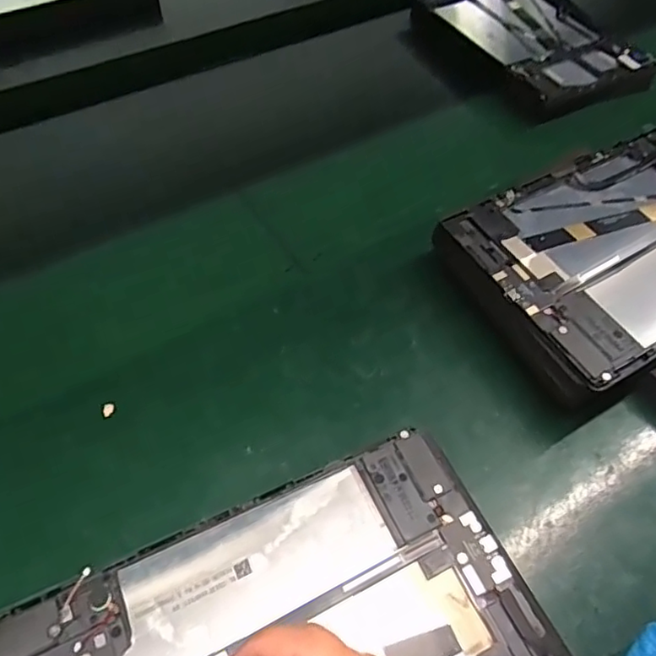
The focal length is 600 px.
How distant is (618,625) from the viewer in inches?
12.07

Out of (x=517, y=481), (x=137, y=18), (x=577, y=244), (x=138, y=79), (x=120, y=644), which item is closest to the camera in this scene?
(x=120, y=644)

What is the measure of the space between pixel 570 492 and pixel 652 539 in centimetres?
4.8

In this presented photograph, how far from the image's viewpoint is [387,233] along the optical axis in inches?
18.42

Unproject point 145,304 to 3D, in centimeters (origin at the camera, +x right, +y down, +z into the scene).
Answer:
(-12.3, -1.6, 41.2)

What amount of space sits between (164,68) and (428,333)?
384 millimetres

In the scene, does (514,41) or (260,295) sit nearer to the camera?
(260,295)

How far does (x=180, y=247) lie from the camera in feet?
1.432

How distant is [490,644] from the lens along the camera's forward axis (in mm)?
288

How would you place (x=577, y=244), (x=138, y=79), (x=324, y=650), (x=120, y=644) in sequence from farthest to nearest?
(x=138, y=79) → (x=577, y=244) → (x=120, y=644) → (x=324, y=650)

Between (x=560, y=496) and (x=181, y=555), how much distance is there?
0.211m

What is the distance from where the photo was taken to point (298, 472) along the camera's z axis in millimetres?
350

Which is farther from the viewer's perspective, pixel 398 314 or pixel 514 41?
pixel 514 41

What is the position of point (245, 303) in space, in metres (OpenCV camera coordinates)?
(-0.058, -0.017, 0.426)

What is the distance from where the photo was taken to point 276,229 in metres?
0.476

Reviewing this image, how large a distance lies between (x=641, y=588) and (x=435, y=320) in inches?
7.73

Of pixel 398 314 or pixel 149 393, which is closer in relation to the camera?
pixel 149 393

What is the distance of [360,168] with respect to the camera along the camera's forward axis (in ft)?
1.702

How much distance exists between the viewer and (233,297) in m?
0.427

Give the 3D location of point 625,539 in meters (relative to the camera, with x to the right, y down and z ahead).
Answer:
(0.164, 0.117, 0.332)

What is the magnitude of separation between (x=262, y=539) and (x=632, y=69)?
56.4 cm

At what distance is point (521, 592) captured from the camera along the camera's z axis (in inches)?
11.82

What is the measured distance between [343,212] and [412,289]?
97mm
